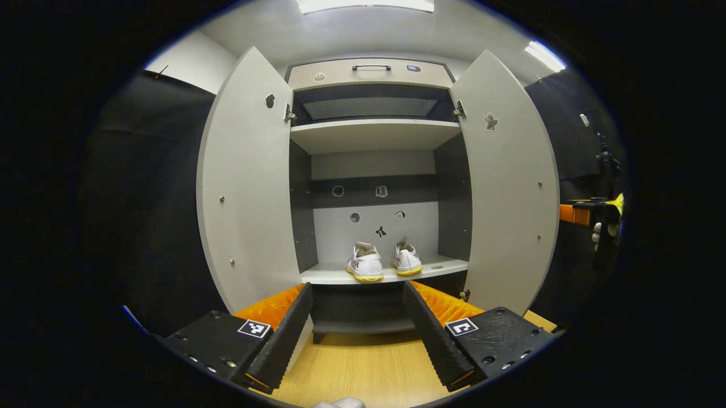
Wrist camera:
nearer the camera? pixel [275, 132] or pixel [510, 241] pixel [510, 241]
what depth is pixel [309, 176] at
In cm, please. 63.0 cm
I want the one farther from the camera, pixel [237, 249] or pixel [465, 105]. pixel [465, 105]
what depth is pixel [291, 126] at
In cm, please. 40.1 cm
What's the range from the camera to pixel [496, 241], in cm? 29.8 cm
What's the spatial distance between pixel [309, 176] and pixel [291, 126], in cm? 25.4 cm
